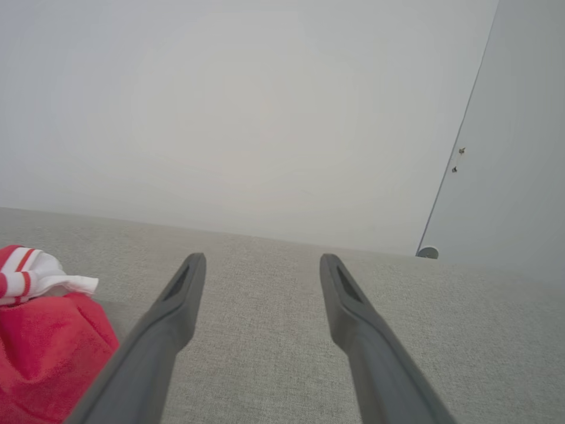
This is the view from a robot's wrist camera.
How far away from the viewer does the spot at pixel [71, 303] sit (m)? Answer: 0.175
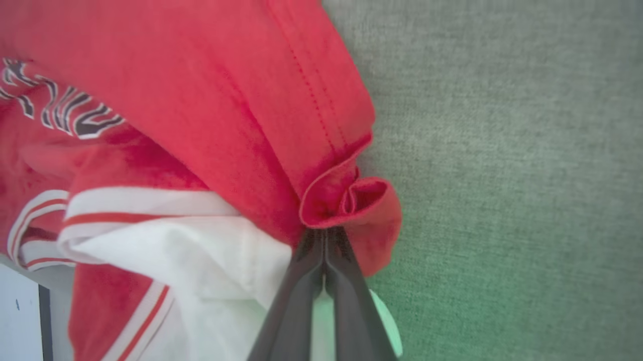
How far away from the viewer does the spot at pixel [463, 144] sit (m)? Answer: 0.082
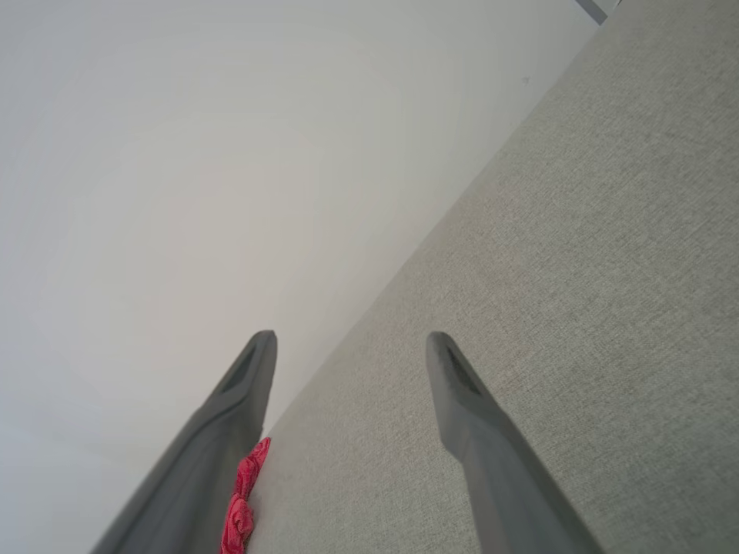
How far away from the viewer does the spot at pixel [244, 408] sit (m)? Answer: 0.081
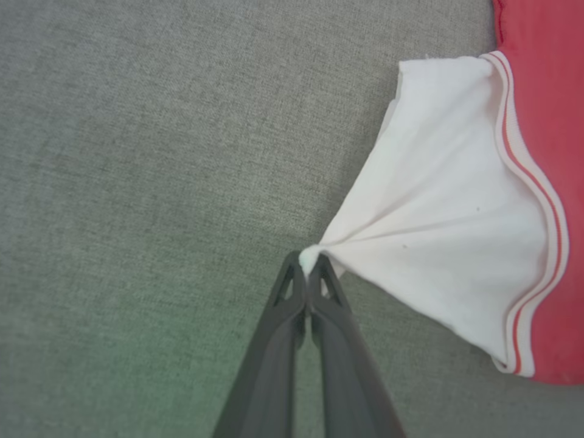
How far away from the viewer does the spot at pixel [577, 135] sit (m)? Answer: 0.149
